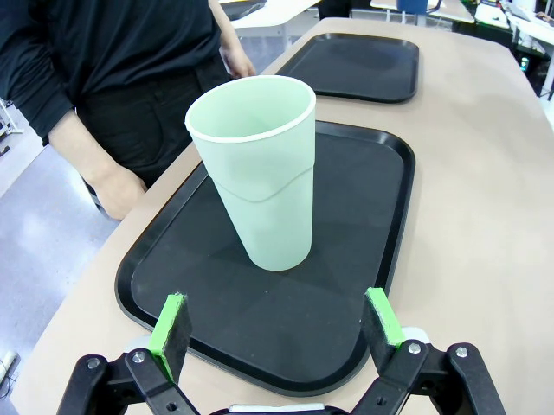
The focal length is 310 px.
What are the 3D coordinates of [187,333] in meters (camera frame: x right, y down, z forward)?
(-0.040, 0.054, 0.129)

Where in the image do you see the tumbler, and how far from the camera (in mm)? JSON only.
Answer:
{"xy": [260, 174], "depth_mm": 191}

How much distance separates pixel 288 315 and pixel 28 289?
6.438 feet

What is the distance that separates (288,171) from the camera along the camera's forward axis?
0.653 feet

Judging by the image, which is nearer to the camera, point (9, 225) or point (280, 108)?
point (280, 108)

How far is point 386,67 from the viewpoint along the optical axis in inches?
21.90

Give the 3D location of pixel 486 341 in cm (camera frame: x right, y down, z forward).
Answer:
(18.5, 11.4, 21.6)

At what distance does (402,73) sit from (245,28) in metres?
0.687

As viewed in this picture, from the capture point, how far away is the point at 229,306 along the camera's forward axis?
0.278 m

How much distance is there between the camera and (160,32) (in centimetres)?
41.0

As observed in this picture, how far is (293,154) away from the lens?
0.190 m

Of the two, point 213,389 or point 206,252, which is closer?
point 213,389

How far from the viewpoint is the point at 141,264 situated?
1.054 ft

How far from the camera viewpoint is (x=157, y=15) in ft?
1.279

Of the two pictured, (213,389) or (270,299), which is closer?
(213,389)

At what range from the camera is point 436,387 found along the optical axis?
85 millimetres

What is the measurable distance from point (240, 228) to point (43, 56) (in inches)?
15.80

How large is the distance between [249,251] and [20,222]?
2.533 metres
